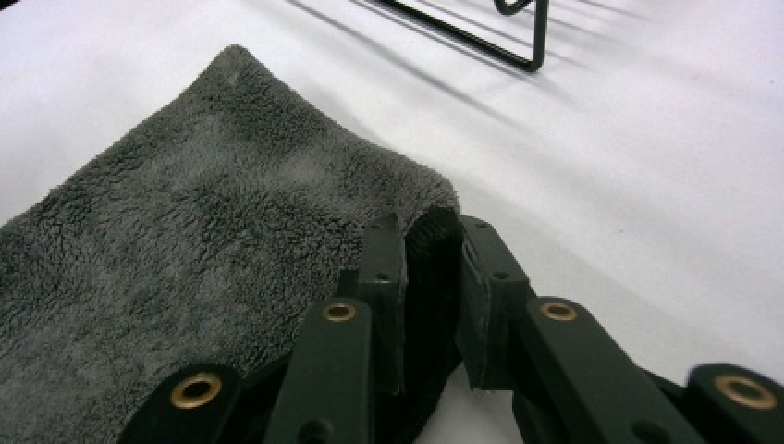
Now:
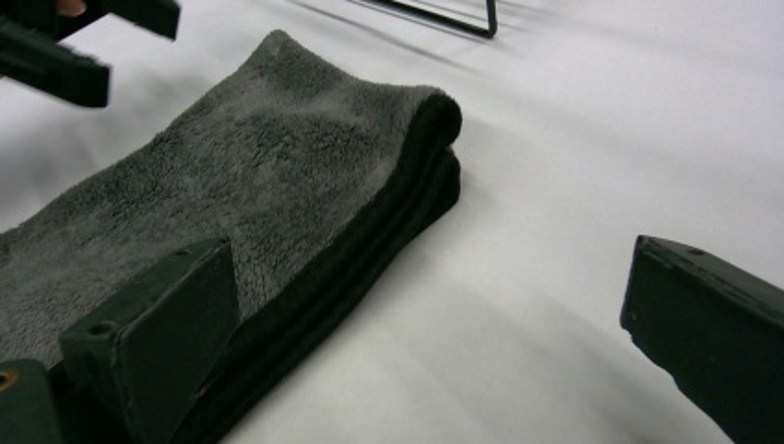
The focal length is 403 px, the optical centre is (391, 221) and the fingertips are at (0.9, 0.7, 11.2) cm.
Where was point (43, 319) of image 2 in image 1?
out of view
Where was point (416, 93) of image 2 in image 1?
[424, 185]
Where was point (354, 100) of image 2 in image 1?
[343, 171]
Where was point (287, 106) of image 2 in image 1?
[248, 168]
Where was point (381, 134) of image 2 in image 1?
[383, 240]
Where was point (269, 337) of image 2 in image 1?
out of view
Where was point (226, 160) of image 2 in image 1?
[157, 255]
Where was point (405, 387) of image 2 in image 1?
out of view
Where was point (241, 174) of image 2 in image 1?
[179, 282]
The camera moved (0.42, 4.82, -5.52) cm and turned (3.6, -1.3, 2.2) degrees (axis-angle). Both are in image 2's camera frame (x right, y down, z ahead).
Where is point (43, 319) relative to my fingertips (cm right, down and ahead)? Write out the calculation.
Same point in image 1: out of view, so can't triangulate
Estimated depth ≈ 14.8 cm
Right of the camera = (x − centre x) × depth / focal length = (43 − 391) × 14.8 / 403 = -12.8 cm
Down from the camera = (y − centre y) × depth / focal length = (319 − 221) × 14.8 / 403 = 3.6 cm
From the fingertips = (right, down, depth) − fingertips = (-12.8, 3.6, 14.8) − (0.9, 0.7, 11.2) = (-13.7, 2.9, 3.6) cm
Is that point where the fingertips would close? no
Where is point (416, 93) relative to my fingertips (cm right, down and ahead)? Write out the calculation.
Same point in image 1: (424, 185)
Lens distortion: small
Corrected for the turn = (424, 185) rotated by (-3.6, 1.3, -2.2) degrees = (432, 209)
Disparity in y = 209 − 93 = 116 px
Pixels from centre = 209 − 221 = -12 px
Depth = (focal length × move down − pixels from centre × move ahead) / disparity = (403 × 4.82 − (-12) × (-5.52)) / 116 = (1942.46 − 66.24) / 116 = 1876.22 / 116 = 16.2 cm
Right of the camera = (x − centre x) × depth / focal length = (416 − 391) × 16.2 / 403 = 1.0 cm
Down from the camera = (y − centre y) × depth / focal length = (93 − 221) × 16.2 / 403 = -5.1 cm
From the fingertips = (right, down, depth) − fingertips = (1.0, -5.1, 16.2) − (0.9, 0.7, 11.2) = (0.1, -5.8, 5.0) cm
Is that point where the fingertips would close? no
